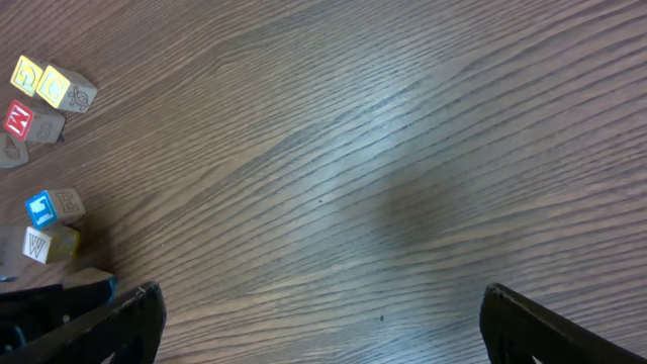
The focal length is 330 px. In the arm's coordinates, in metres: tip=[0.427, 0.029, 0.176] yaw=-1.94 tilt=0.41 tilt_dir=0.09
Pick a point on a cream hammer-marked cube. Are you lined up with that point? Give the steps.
Cream hammer-marked cube: at (51, 244)
Spot straight below the gripper: (363, 210)
Gap right in the image ≈ -0.293 m
Gap up in the image ≈ -0.041 m
Image right, in the arm's axes = (cos(yaw), sin(yaw)) = (cos(-1.94), sin(-1.94)) = (-0.361, -0.933)
Image up, in the arm's axes = (-sin(yaw), cos(yaw)) = (0.933, -0.361)
Move = gap right × image right + gap up × image up = -0.293 × (-0.361, -0.933) + (-0.041) × (0.933, -0.361) = (0.068, 0.288) m
New position = tip + move = (0.427, 0.029) + (0.068, 0.288) = (0.495, 0.317) m
Length of the move = √(0.068² + 0.288²) = 0.296 m
Lined up (within 0.02 m)? 0.296 ≥ 0.02, so no
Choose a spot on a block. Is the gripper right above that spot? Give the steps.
Block: at (66, 90)
Spot straight below the gripper: (363, 210)
Gap right in the image ≈ -0.268 m
Gap up in the image ≈ 0.103 m
Image right, in the arm's axes = (cos(yaw), sin(yaw)) = (cos(-1.94), sin(-1.94)) = (-0.361, -0.933)
Image up, in the arm's axes = (-sin(yaw), cos(yaw)) = (0.933, -0.361)
Move = gap right × image right + gap up × image up = -0.268 × (-0.361, -0.933) + 0.103 × (0.933, -0.361) = (0.193, 0.213) m
New position = tip + move = (0.427, 0.029) + (0.193, 0.213) = (0.620, 0.242) m
Length of the move = √(0.193² + 0.213²) = 0.287 m
Lined up (within 0.02 m)? 0.287 ≥ 0.02, so no
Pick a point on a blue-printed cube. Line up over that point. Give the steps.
Blue-printed cube: at (55, 207)
Spot straight below the gripper: (363, 210)
Gap right in the image ≈ -0.287 m
Gap up in the image ≈ -0.005 m
Image right, in the arm's axes = (cos(yaw), sin(yaw)) = (cos(-1.94), sin(-1.94)) = (-0.361, -0.933)
Image up, in the arm's axes = (-sin(yaw), cos(yaw)) = (0.933, -0.361)
Move = gap right × image right + gap up × image up = -0.287 × (-0.361, -0.933) + (-0.005) × (0.933, -0.361) = (0.099, 0.270) m
New position = tip + move = (0.427, 0.029) + (0.099, 0.270) = (0.526, 0.299) m
Length of the move = √(0.099² + 0.270²) = 0.288 m
Lined up before moving (within 0.02 m)? 0.288 ≥ 0.02, so no
